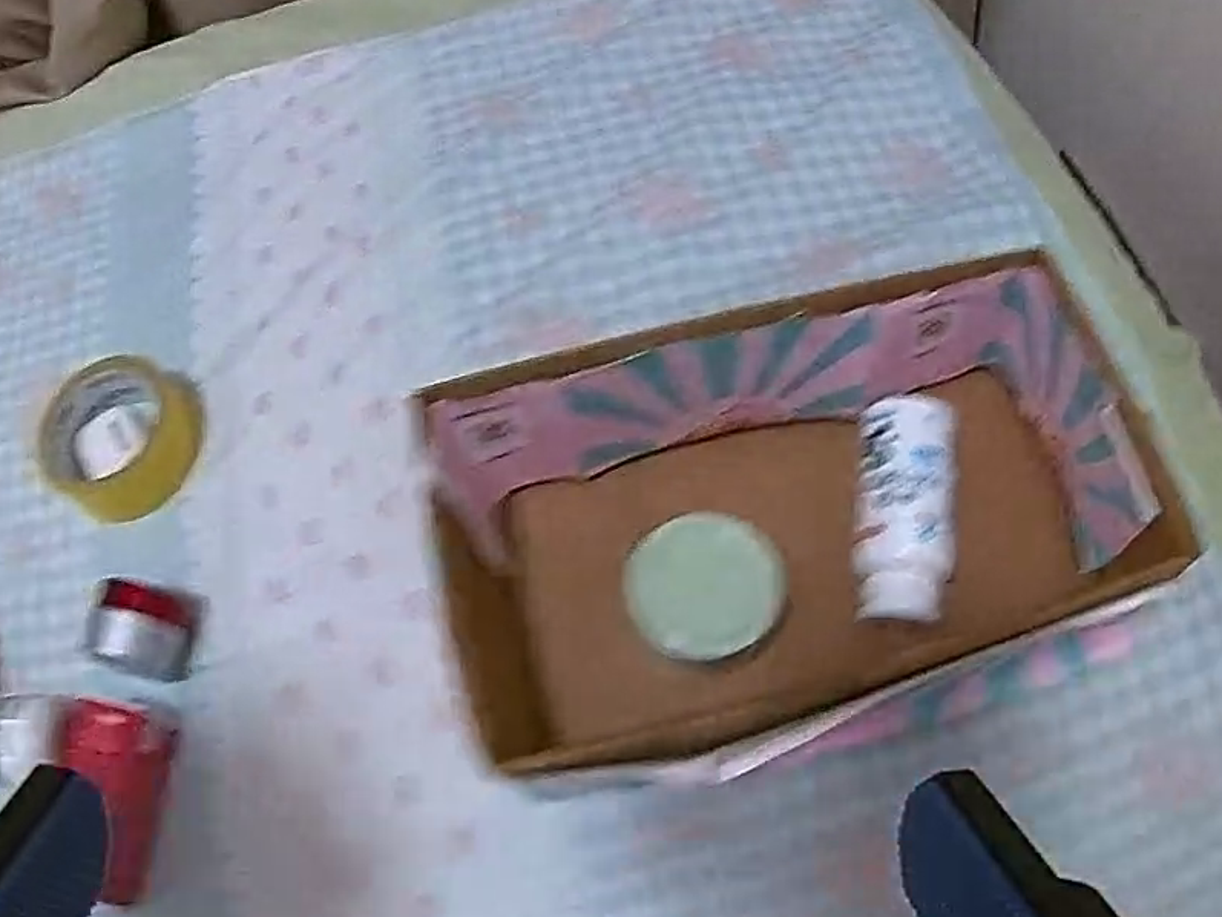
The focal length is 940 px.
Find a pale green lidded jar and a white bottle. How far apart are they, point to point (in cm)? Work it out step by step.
Pale green lidded jar: at (707, 588), depth ≈ 40.3 cm
White bottle: at (906, 506), depth ≈ 40.1 cm
Offset in the image plane ≈ 10.2 cm
Depth offset = 40.3 - 40.1 = 0.2 cm
Straight-line distance = √(offset in the image plane² + depth offset²) = √(10.2² + 0.2²) = 10.2 cm
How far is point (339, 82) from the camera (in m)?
0.647
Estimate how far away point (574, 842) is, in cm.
40.6
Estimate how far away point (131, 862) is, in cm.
41.9
